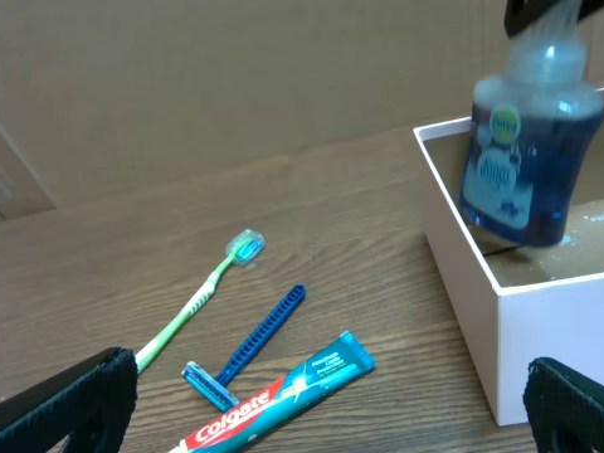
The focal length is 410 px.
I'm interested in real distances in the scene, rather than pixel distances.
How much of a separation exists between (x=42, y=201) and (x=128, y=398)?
0.657 m

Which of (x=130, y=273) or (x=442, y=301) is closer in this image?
(x=442, y=301)

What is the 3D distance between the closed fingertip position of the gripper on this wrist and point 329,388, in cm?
17.4

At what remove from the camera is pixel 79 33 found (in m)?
0.508

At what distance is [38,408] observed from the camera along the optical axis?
68 millimetres

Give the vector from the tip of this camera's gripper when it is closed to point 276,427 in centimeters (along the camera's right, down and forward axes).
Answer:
(-2.1, 9.0, 15.7)

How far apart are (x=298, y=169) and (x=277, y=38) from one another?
0.542 ft

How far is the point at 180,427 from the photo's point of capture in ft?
0.890

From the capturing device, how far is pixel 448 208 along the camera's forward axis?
0.225 meters

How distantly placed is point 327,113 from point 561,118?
0.388 metres

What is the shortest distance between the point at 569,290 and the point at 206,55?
495 millimetres

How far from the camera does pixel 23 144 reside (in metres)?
0.589

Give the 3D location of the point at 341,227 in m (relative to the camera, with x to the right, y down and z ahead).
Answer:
(0.041, 0.001, 0.412)

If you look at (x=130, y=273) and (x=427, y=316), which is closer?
(x=427, y=316)

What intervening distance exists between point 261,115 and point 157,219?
196 millimetres

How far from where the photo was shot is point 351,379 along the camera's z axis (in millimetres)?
260

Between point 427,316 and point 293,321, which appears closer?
point 427,316

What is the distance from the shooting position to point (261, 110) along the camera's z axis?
567 mm

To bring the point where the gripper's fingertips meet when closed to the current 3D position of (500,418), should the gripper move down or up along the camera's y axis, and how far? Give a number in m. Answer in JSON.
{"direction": "down", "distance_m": 0.069}

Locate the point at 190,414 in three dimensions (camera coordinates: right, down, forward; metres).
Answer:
(-0.074, 0.126, 0.277)

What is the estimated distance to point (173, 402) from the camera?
11.40 inches

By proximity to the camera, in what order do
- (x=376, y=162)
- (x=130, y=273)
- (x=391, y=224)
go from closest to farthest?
(x=391, y=224) < (x=130, y=273) < (x=376, y=162)

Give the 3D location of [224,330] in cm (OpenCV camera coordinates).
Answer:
(-6.2, 8.4, 33.5)

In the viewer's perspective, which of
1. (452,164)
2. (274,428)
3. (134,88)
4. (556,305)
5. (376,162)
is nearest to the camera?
(556,305)

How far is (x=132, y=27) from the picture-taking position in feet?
1.654

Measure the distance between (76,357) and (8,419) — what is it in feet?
1.106

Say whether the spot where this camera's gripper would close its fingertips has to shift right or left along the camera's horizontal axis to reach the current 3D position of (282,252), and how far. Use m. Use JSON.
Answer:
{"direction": "left", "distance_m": 0.024}
